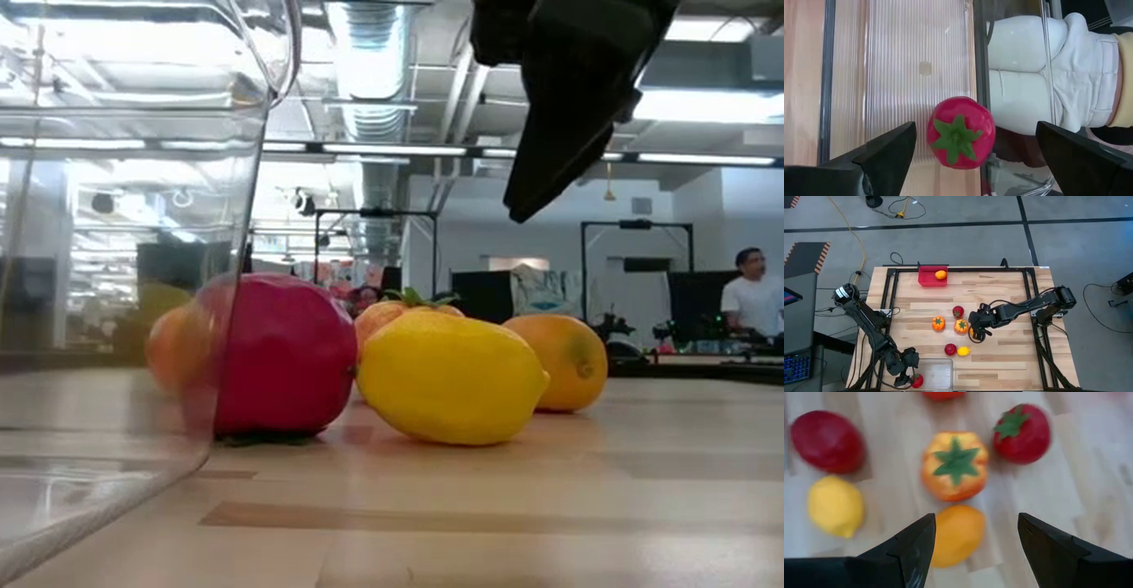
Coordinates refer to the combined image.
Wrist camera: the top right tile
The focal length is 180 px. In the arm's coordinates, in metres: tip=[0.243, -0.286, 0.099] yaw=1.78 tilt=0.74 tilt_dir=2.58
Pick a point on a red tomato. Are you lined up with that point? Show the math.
Red tomato: at (961, 132)
Going straight down, the gripper lands at: (950, 129)
Error right in the image ≈ 0.009 m
Error up in the image ≈ -0.002 m
Image right, in the arm's axes = (cos(yaw), sin(yaw)) = (cos(1.78), sin(1.78)) = (-0.208, 0.978)
Image up, in the arm's axes = (-sin(yaw), cos(yaw)) = (-0.978, -0.208)
Move = error right · image right + error up · image up = 0.009 · (-0.208, 0.978) + (-0.002) · (-0.978, -0.208) = (0.000, 0.009) m
New position = tip + move = (0.243, -0.286) + (0.000, 0.009) = (0.243, -0.277) m
Length of the move = √(0.000² + 0.009²) = 0.009 m
Lined up (within 0.02 m)? 0.009 < 0.02, so yes
